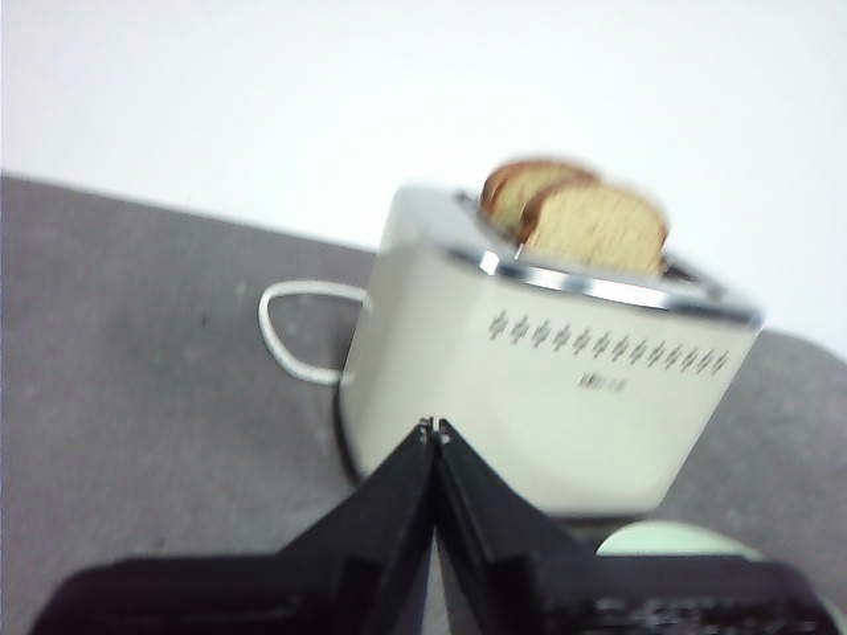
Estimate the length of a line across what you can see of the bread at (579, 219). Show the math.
Actual size ≈ 9.3 cm
Edge pixels: (525, 206), (663, 240)
Size in pixels = √((663 − 525)² + (240 − 206)²) = 142 px
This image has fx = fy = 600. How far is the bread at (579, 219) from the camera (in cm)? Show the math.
Distance = focal length × actual size ÷ size in pixels = 600 × 9.3 ÷ 142 = 39.3 cm
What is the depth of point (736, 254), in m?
1.012
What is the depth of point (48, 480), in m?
0.339
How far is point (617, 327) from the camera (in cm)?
34.4
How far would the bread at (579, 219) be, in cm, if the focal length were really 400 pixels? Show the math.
Distance = focal length × actual size ÷ size in pixels = 400 × 9.3 ÷ 142 = 26.2 cm
